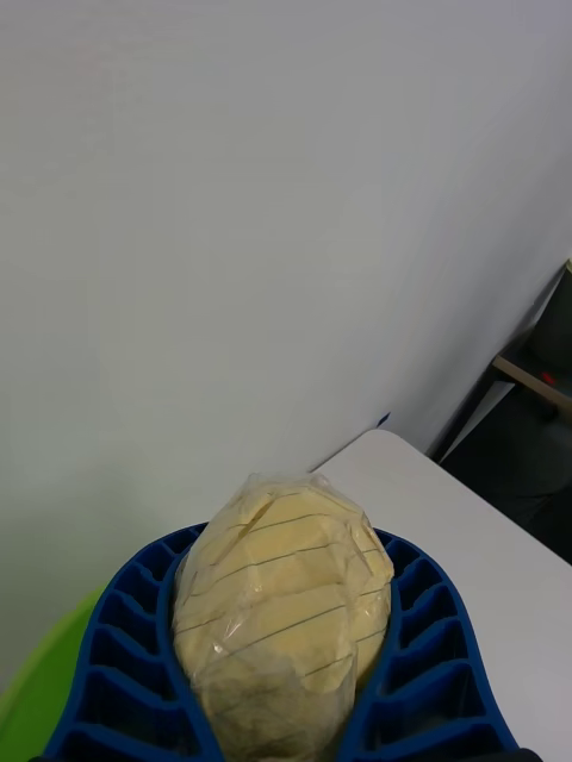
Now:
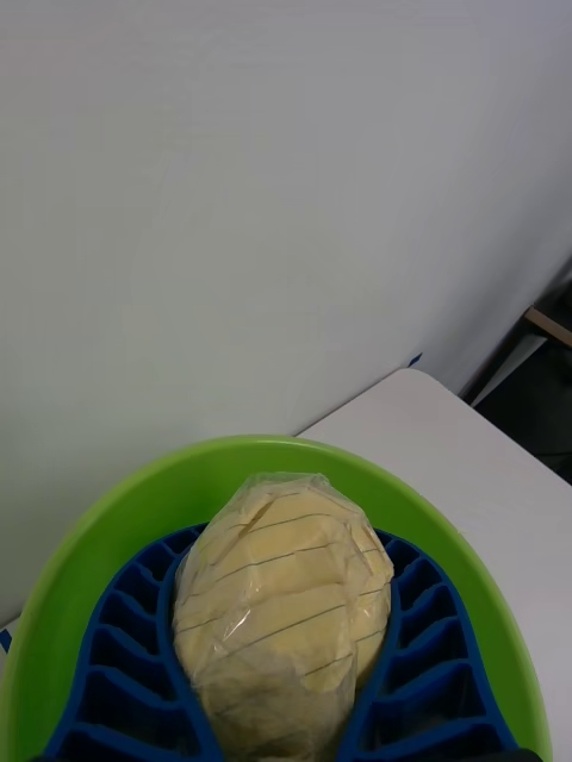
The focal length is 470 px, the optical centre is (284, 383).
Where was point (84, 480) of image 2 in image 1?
[52, 575]
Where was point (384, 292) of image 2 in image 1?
[344, 367]
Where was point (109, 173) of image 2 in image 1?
[68, 314]
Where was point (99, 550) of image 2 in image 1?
[56, 674]
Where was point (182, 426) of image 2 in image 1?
[150, 513]
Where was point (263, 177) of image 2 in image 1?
[215, 294]
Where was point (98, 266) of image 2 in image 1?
[60, 389]
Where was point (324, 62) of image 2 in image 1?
[265, 198]
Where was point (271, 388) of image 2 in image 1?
[238, 466]
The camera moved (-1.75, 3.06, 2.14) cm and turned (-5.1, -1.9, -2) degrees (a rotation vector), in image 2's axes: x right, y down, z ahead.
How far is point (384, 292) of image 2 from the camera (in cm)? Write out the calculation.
Match in image 1: (344, 367)
Lens distortion: small
Corrected for the turn = (344, 367) rotated by (5.1, 1.9, 2) degrees = (362, 327)
Shift in y = 327 - 292 = 35 px
Pixels from centre = 327 - 383 = -56 px
Depth = (focal length · move down - pixels from centre · move ahead) / shift = (470 · 3.06 - (-56) · 2.14) / 35 = (1438.2 - (-119.84)) / 35 = 1558.04 / 35 = 44.5 cm
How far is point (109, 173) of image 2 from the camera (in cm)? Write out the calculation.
Match in image 1: (68, 314)
Lens distortion: small
Corrected for the turn = (68, 314) rotated by (5.1, 1.9, 2) degrees = (86, 265)
Shift in y = 265 - 173 = 92 px
Pixels from centre = 265 - 383 = -118 px
Depth = (focal length · move down - pixels from centre · move ahead) / shift = (470 · 3.06 - (-118) · 2.14) / 92 = (1438.2 - (-252.52)) / 92 = 1690.72 / 92 = 18.4 cm
